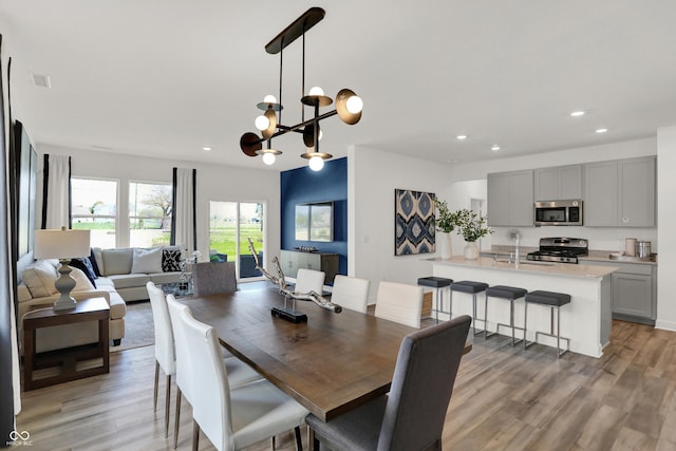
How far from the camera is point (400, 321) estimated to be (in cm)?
243

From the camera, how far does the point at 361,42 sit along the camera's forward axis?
2430 mm

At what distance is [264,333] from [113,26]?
2.16 metres

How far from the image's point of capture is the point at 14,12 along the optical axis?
83.0 inches

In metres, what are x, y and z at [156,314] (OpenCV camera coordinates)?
(-1.22, 0.60, 2.40)

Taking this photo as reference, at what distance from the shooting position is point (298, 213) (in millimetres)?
7809

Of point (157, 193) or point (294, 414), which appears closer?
point (294, 414)

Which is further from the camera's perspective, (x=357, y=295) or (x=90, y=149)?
(x=90, y=149)

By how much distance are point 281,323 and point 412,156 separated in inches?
194

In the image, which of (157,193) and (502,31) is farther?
(157,193)

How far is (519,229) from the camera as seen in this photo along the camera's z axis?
21.4ft

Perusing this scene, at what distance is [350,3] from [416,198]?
4.84 metres

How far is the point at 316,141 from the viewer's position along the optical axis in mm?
2207

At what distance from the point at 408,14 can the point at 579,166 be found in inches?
189

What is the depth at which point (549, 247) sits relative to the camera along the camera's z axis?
6.01 metres

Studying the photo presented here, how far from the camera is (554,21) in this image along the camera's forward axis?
7.10ft

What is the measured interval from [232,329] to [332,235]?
4.77 meters

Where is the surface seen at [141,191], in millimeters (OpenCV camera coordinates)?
(-3733, -641, 6719)

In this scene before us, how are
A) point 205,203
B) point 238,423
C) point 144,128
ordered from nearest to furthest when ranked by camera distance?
point 238,423
point 144,128
point 205,203

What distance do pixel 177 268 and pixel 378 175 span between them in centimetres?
397

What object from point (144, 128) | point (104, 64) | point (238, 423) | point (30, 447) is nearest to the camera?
point (238, 423)

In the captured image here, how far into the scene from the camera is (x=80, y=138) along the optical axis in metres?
5.27

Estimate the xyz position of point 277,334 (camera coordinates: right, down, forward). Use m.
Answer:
(-0.35, 0.62, 2.02)
